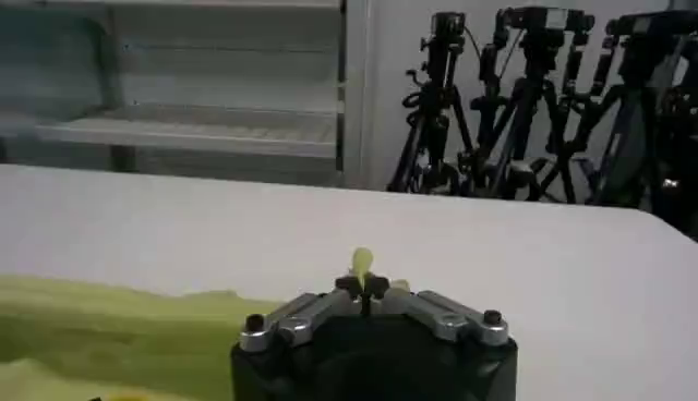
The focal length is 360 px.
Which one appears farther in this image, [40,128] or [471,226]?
[40,128]

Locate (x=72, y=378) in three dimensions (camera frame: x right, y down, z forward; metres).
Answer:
(-0.179, 0.109, 0.228)

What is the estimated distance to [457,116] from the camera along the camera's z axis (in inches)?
41.81

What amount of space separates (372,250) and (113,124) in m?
1.089

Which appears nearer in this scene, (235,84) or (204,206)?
(204,206)

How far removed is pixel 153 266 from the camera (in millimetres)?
340

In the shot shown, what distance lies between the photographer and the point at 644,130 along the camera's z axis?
3.247 ft

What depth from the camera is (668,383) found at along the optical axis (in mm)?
239

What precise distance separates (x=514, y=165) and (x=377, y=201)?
0.771 m

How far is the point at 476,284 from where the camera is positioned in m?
0.329

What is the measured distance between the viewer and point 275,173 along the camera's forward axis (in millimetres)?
1391

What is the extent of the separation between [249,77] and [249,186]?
90.3 centimetres

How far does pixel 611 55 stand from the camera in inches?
42.45

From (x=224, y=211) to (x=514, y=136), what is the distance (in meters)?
0.874

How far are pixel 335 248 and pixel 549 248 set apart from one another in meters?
0.233

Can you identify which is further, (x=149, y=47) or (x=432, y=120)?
(x=149, y=47)

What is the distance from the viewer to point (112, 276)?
32.4 cm

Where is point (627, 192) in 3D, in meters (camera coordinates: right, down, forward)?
(0.768, -0.042, 1.001)

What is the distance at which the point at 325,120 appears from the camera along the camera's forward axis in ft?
3.956

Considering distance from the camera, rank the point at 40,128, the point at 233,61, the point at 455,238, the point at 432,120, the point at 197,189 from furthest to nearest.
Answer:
the point at 233,61, the point at 40,128, the point at 432,120, the point at 197,189, the point at 455,238

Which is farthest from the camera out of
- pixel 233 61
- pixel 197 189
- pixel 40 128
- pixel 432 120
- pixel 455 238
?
pixel 233 61

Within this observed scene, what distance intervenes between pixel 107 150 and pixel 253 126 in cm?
69.2

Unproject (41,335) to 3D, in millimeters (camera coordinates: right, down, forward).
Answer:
(-207, 85, 238)
